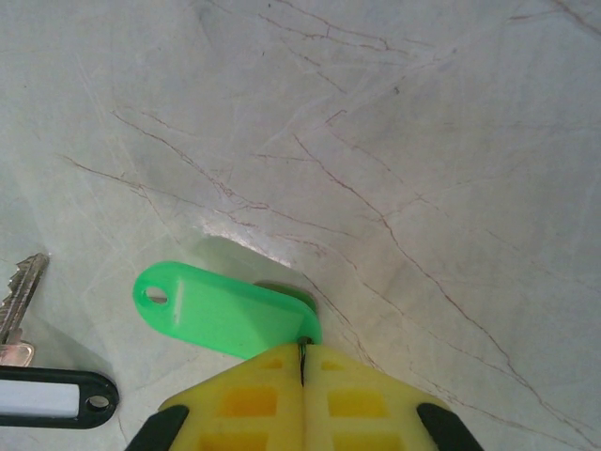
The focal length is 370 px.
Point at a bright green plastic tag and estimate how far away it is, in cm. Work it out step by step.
Position in the image: (211, 310)
Edges: (133, 287), (320, 342)
Size in the image = √((320 - 133)² + (342 - 287)²) = 195 px
Actual size ≈ 5.1 cm
Distance from the camera = focal length · actual size / size in the image = 370 · 5.1 / 195 = 9.7 cm
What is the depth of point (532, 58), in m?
0.069
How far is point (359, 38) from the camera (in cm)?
7.7
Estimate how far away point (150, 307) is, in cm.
9.8
